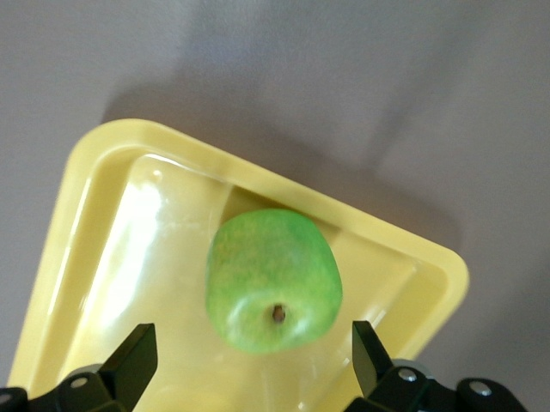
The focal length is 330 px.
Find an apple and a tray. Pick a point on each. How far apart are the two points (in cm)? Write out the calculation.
Apple: pixel (273, 283), depth ≈ 16.7 cm
Tray: pixel (148, 193), depth ≈ 20.3 cm
Gap across the image ≈ 9.0 cm
Depth gap = 20.3 - 16.7 = 3.6 cm
Distance = √(gap across the image² + depth gap²) = √(9.0² + 3.6²) = 9.7 cm
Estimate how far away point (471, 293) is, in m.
0.283
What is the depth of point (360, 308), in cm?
27.0
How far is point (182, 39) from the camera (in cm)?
17.6
